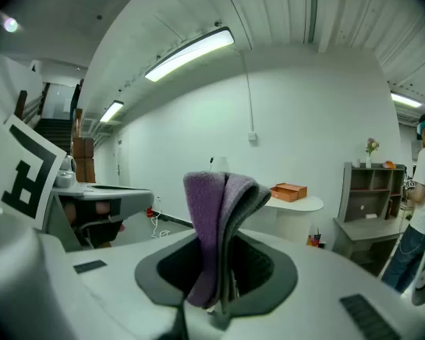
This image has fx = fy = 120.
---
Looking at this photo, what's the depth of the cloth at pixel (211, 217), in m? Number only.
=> 0.09
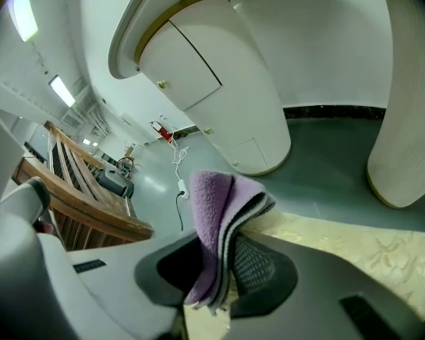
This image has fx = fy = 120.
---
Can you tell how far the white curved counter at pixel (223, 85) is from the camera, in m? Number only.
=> 0.28
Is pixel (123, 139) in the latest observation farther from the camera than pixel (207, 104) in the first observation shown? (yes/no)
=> Yes
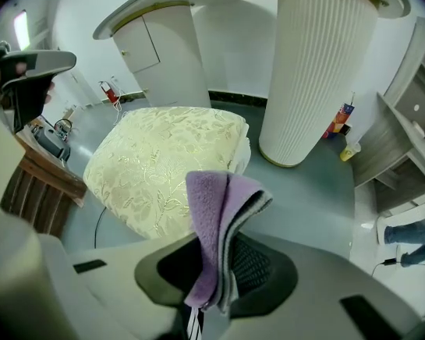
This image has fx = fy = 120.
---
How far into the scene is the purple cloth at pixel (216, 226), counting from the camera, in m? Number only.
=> 0.09
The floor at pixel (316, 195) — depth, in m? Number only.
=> 0.47
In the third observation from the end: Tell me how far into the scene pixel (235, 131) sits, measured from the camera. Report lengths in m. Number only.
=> 1.36
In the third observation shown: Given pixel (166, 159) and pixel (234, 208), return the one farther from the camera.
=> pixel (166, 159)
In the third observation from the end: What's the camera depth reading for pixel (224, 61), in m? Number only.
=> 1.33
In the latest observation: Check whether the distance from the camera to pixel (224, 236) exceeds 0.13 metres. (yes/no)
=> No
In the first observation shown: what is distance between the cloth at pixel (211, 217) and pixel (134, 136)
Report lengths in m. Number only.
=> 3.25
